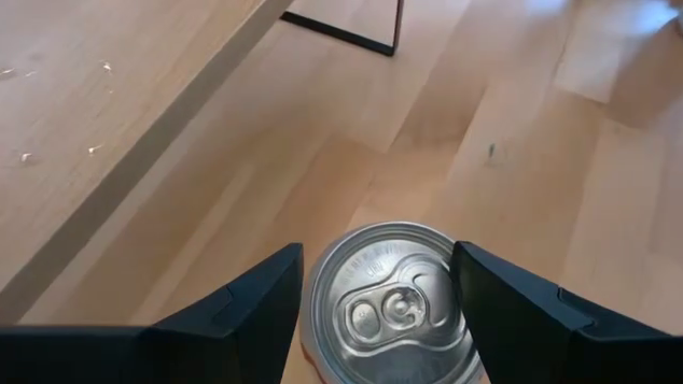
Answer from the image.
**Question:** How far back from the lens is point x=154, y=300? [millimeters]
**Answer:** 227 millimeters, roughly.

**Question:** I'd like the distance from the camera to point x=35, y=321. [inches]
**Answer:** Estimated at 8.9 inches.

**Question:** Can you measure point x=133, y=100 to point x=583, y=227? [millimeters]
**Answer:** About 269 millimeters.

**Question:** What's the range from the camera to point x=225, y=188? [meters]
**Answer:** It's roughly 0.259 meters from the lens.

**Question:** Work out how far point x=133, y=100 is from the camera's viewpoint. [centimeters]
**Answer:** I'd estimate 11.0 centimeters.

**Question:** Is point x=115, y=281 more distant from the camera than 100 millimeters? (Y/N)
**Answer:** Y

